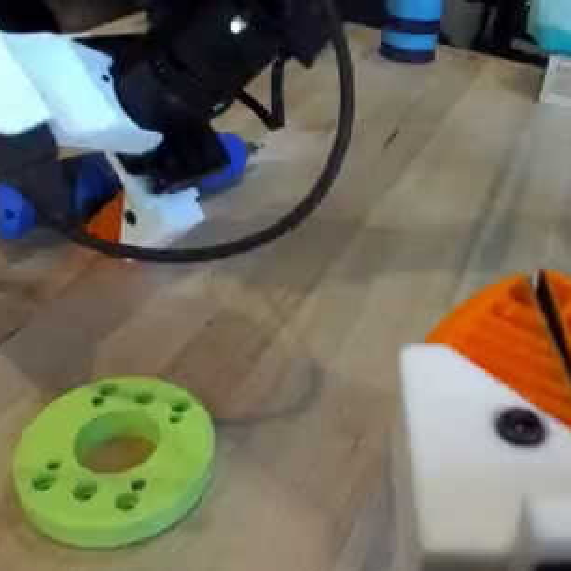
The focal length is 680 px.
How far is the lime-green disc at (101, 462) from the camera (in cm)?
29.9
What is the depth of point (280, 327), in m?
0.431
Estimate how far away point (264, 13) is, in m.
0.344
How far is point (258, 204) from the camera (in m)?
0.549
